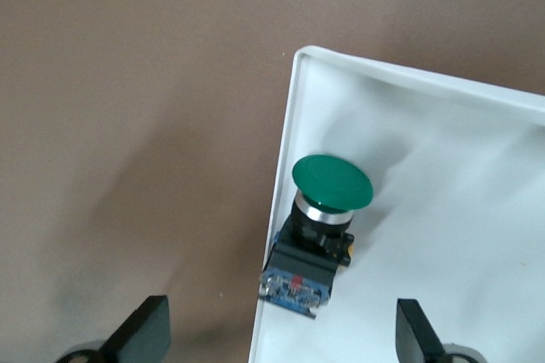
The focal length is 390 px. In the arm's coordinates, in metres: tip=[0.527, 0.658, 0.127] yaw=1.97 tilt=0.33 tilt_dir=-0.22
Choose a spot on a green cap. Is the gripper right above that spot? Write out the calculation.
Green cap: pixel (330, 180)
Spot straight below the gripper: (300, 268)
Offset right in the picture: about 0.013 m
Offset up in the picture: about 0.043 m
Picture right, in the arm's axes = (cos(yaw), sin(yaw)) = (cos(1.97), sin(1.97)) = (-0.389, 0.921)
Picture up, in the arm's axes = (-sin(yaw), cos(yaw)) = (-0.921, -0.389)
Move = offset right * picture right + offset up * picture up = 0.013 * (-0.389, 0.921) + 0.043 * (-0.921, -0.389) = (-0.045, -0.005) m
New position = tip + move = (0.527, 0.658) + (-0.045, -0.005) = (0.482, 0.653) m
Distance to move = sqrt((-0.045)^2 + (-0.005)^2) = 0.045 m
Lined up (within 0.02 m)? 0.045 >= 0.02, so no
